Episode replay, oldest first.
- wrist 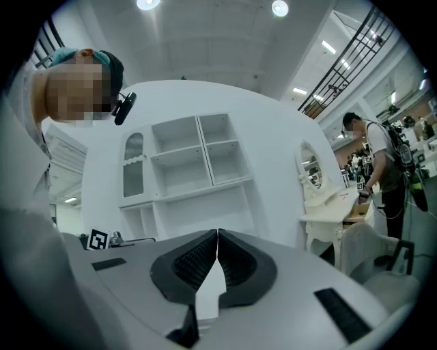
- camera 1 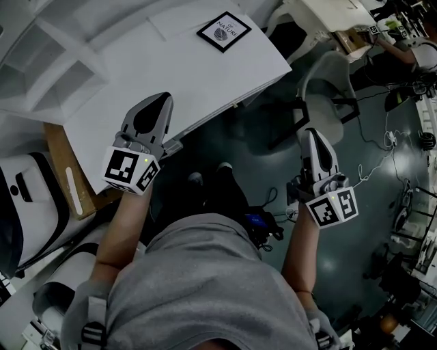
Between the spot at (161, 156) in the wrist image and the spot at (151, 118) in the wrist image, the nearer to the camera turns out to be the spot at (161, 156) in the wrist image.
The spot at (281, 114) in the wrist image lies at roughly 1.250 meters from the camera.
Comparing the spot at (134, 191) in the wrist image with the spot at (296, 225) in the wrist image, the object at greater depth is the spot at (296, 225) in the wrist image.
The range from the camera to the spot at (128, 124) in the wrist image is 0.968 meters.
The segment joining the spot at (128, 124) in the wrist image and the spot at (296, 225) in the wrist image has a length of 2.264 meters.
